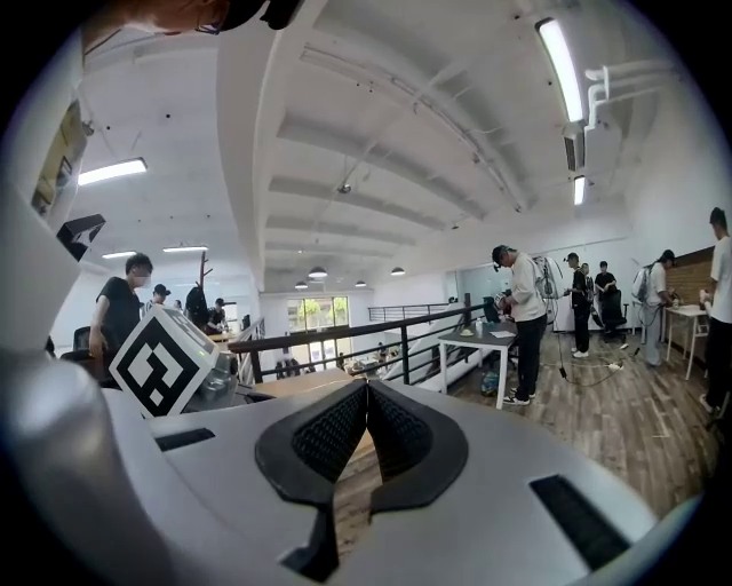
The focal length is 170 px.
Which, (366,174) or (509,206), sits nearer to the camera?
(366,174)

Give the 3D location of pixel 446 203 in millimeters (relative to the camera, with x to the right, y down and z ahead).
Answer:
(1943, -2278, 3791)

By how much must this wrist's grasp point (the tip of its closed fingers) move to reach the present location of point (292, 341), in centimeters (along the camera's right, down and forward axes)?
(-56.7, 30.0, 111.2)

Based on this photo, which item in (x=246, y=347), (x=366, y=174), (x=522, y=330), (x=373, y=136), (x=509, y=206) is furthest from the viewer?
(x=509, y=206)

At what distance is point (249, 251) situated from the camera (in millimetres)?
2221

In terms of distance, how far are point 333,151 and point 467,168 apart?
244.1cm

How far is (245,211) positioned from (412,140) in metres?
2.490

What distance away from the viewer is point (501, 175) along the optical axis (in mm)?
2394

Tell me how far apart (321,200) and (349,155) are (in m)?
1.499

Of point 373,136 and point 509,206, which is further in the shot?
point 509,206

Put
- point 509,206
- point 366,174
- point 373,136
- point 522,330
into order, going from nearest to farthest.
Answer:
point 522,330, point 373,136, point 366,174, point 509,206

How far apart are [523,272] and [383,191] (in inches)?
120.36

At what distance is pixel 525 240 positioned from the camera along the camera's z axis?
349.1 cm

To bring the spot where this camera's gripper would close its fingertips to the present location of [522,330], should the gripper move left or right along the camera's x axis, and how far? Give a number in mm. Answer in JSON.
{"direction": "right", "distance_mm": 1529}

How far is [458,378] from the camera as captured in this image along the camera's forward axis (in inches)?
83.34

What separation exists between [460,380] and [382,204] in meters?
3.803

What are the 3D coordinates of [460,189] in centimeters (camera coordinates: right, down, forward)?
(206.7, -237.2, 326.9)

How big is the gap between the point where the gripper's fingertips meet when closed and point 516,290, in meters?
1.936

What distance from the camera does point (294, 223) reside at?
4.046 metres

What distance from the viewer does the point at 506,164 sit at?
82.47 inches

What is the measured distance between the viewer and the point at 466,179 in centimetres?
289.2

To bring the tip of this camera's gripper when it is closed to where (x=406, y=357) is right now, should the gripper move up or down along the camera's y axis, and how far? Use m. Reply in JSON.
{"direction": "down", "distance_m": 0.612}

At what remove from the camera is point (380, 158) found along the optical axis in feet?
7.858

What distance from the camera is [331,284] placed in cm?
577.6

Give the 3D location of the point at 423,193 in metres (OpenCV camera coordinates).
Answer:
(1.237, -2.255, 3.451)

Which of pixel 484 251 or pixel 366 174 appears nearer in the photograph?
pixel 366 174

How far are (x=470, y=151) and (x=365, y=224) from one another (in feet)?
10.469
